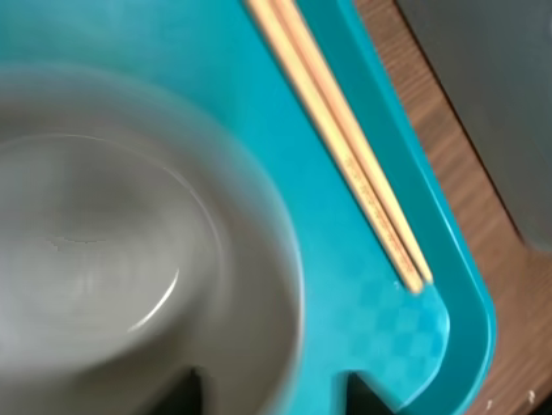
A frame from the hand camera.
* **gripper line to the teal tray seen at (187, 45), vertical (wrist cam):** 0.07 m up
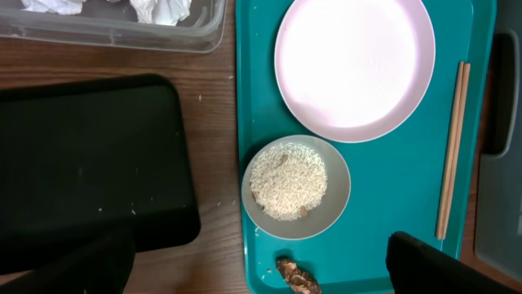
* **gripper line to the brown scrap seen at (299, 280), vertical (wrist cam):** 0.23 m down
